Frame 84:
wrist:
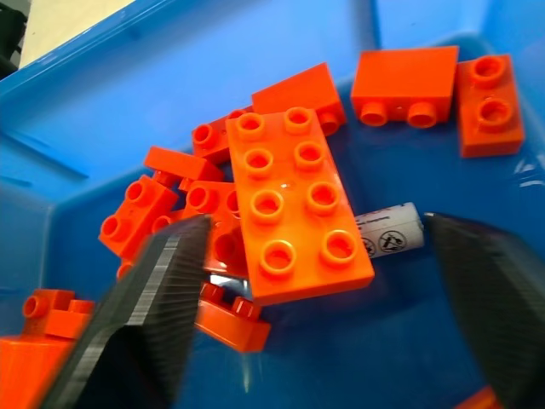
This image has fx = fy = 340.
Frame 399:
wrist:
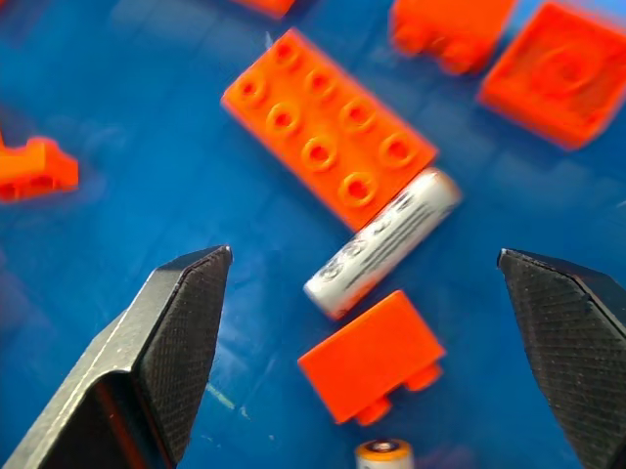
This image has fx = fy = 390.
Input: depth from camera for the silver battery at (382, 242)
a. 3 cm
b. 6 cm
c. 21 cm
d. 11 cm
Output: d
